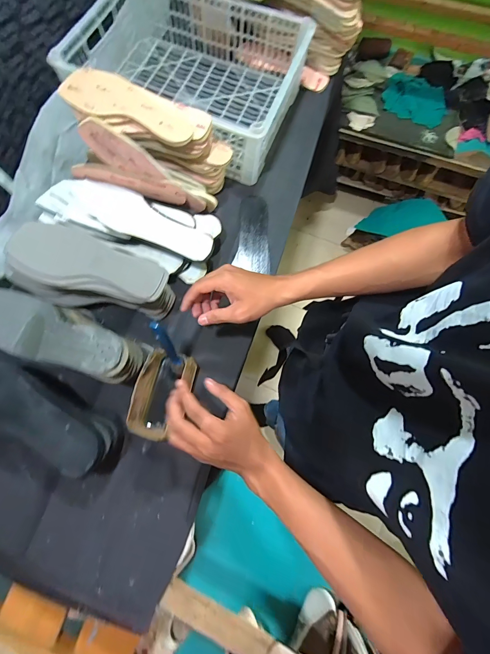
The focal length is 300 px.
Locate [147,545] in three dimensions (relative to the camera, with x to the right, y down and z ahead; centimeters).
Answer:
(-15.5, 32.0, 51.3)

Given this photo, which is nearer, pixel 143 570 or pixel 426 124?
pixel 143 570

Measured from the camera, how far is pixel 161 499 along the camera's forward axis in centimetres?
51.7

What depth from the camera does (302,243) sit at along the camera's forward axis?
4.952 ft

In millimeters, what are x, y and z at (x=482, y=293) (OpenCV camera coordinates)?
(182, -31, 246)

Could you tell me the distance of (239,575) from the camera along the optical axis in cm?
74.7

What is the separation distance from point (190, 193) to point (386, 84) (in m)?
0.916

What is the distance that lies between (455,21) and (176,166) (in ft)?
3.196

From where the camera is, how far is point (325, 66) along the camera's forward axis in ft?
2.088

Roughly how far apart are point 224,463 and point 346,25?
83.1 centimetres

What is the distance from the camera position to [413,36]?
29.26 inches

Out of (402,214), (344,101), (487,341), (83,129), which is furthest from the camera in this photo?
(402,214)

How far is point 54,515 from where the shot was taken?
504mm

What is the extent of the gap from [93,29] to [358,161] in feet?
3.258

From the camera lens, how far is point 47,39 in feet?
1.798

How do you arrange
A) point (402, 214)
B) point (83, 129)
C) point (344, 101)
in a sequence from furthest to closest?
point (402, 214) → point (344, 101) → point (83, 129)

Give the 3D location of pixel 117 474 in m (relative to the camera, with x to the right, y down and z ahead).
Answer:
(-0.210, 0.226, 0.517)

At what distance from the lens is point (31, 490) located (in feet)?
1.682

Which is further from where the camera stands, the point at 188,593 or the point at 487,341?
the point at 188,593

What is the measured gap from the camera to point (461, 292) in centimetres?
27.3

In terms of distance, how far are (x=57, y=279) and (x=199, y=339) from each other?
256mm

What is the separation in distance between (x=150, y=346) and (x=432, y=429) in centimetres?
41.9

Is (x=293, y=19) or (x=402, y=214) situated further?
(x=402, y=214)
